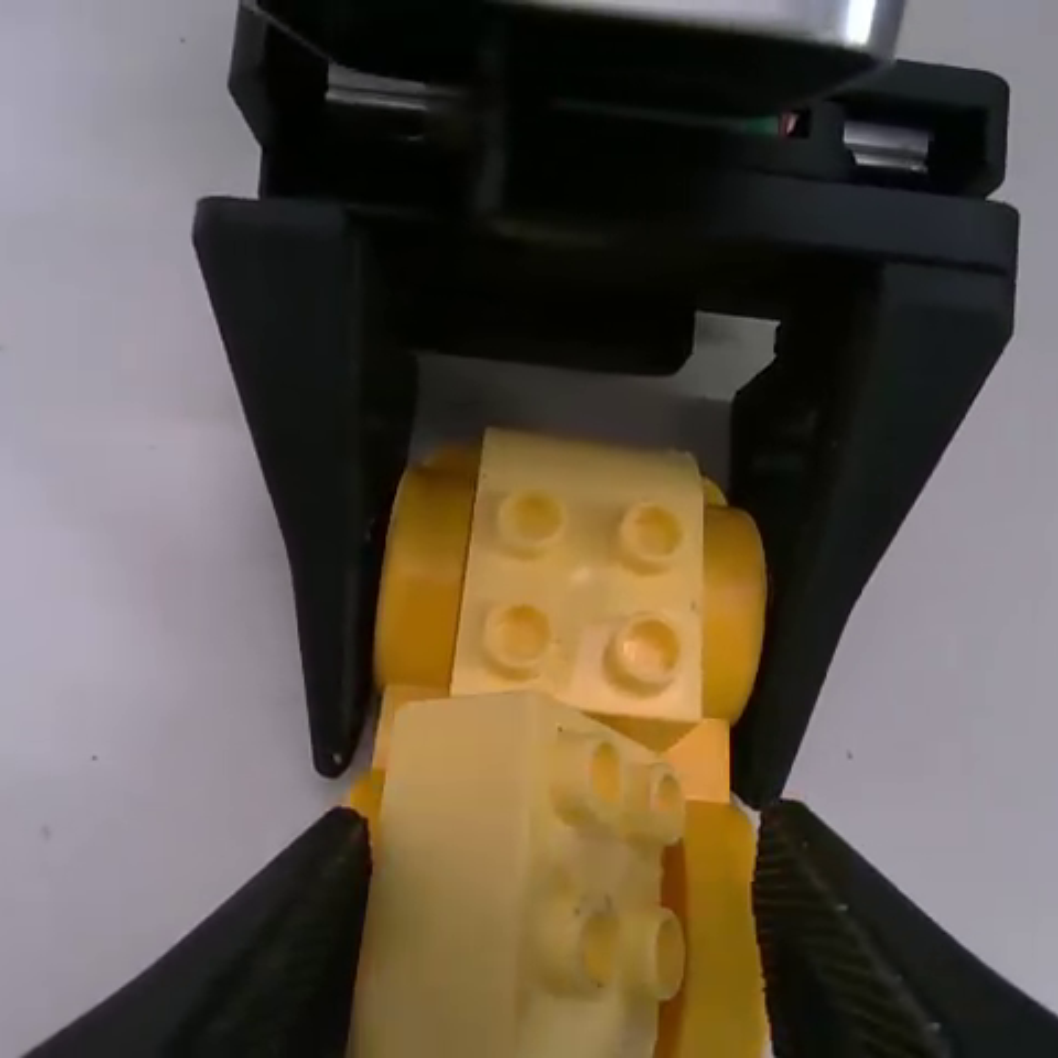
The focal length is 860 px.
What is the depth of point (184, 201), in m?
0.182
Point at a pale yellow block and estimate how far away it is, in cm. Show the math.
Pixel: (580, 596)
Edge pixels: (468, 562), (702, 592)
Size in the image = sqrt((702 - 468)^2 + (592 - 562)^2) = 236 px
Real size: about 3.2 cm
Distance = focal length * real size / size in the image = 860 * 3.2 / 236 = 11.7 cm
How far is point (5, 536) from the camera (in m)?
0.147
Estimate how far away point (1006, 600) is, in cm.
16.8
